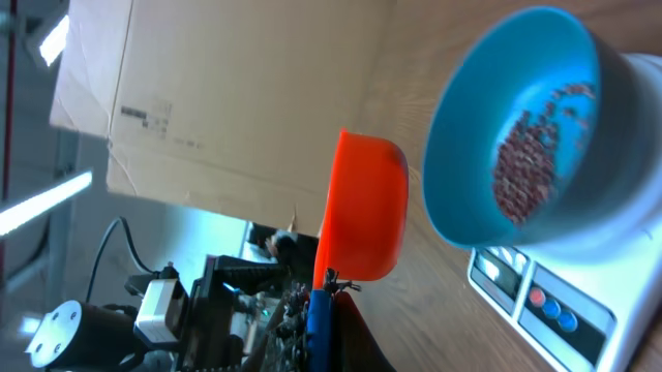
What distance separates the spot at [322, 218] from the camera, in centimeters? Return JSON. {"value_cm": 113.0}
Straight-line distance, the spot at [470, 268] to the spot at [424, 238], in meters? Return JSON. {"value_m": 0.134}
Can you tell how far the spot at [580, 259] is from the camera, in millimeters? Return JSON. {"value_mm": 230}
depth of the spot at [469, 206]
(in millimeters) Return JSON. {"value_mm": 294}
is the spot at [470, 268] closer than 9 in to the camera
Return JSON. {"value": false}
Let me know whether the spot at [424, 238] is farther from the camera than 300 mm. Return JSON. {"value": true}
